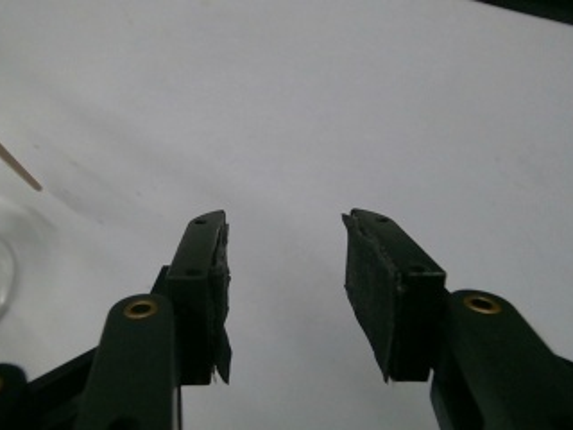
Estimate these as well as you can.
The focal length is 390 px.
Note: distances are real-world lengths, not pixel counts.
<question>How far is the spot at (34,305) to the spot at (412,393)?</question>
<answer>183 mm.</answer>
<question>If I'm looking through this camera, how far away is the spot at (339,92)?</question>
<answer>281 mm.</answer>
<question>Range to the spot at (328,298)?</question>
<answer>192 mm.</answer>
